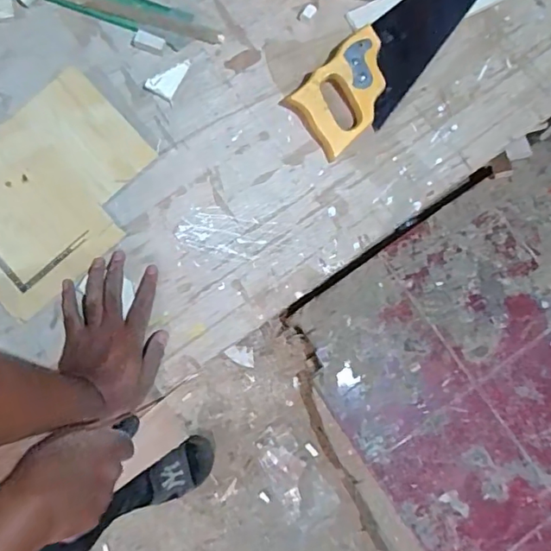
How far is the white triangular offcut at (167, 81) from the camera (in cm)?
63.6
